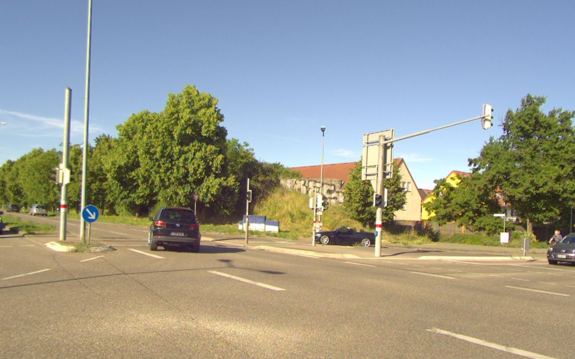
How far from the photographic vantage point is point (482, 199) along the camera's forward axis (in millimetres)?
45041

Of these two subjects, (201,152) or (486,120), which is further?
(201,152)

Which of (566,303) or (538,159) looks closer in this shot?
(566,303)

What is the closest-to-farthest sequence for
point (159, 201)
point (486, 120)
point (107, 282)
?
point (107, 282), point (486, 120), point (159, 201)

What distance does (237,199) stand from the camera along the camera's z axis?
42559 millimetres

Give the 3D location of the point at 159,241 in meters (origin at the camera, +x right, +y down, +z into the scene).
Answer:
(-4.50, 2.09, 14.58)

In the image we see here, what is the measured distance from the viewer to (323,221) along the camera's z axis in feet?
125

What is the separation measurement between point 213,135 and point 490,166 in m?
25.8

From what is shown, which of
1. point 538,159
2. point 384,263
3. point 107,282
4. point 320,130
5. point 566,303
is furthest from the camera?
point 538,159

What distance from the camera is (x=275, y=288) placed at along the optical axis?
8.88 m

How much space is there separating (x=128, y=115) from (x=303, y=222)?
956 inches

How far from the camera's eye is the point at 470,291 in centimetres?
1030

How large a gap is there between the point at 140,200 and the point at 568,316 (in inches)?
1724

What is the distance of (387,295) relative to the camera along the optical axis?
354 inches

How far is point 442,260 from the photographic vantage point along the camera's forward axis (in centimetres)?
2021

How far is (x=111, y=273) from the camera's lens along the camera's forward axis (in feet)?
29.8

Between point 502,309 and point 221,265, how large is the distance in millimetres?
7034

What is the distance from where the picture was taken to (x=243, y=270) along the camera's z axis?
11239 millimetres

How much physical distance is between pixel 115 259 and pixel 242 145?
40560mm

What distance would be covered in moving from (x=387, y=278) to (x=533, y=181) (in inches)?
1322

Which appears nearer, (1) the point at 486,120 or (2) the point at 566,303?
(2) the point at 566,303

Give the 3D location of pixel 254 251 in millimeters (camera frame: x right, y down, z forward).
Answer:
(-1391, 2899, 17638)

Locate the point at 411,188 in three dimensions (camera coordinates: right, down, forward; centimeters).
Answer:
(1895, 143, 6802)
